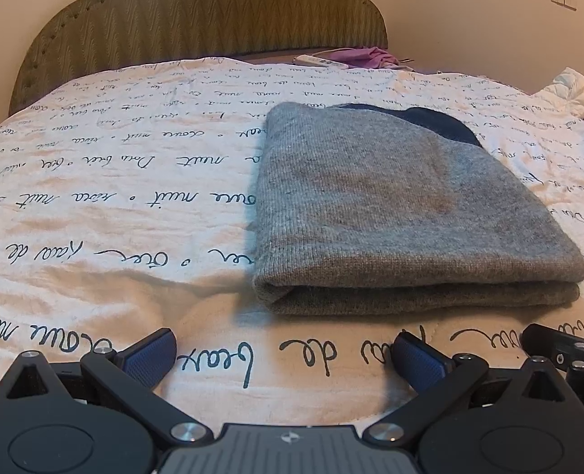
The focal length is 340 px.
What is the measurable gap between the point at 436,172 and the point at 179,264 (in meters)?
0.18

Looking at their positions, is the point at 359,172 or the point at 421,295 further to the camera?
the point at 359,172

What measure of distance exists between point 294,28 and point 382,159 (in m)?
1.43

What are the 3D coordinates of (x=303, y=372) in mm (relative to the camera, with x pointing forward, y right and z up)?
(130, 5, -55)

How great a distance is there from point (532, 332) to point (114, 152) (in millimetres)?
361

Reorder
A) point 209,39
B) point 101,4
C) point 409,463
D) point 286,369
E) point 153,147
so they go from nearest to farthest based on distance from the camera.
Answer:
point 409,463
point 286,369
point 153,147
point 101,4
point 209,39

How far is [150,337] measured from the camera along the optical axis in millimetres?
119

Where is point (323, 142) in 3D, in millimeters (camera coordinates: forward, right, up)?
(222, 21, 64)

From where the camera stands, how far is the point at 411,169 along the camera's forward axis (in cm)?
21.3

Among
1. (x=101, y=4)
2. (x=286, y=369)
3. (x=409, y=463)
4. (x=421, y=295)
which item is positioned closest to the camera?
(x=409, y=463)

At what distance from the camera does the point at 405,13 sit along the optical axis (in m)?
1.81

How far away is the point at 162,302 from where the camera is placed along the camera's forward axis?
154 millimetres

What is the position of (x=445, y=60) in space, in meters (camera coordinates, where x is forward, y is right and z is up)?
(1.785, 0.979, 1.144)

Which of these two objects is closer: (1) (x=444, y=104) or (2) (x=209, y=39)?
(1) (x=444, y=104)

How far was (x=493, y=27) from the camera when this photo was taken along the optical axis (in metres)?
1.48

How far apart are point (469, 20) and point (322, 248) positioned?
2240mm

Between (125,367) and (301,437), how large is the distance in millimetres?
66

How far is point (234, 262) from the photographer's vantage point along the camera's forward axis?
0.18 m

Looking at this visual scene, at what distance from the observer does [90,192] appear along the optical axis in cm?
23.4

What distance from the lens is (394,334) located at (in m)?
0.15

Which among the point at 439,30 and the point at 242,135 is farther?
the point at 439,30

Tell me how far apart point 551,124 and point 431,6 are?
68.65 inches

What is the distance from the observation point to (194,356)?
13.5cm
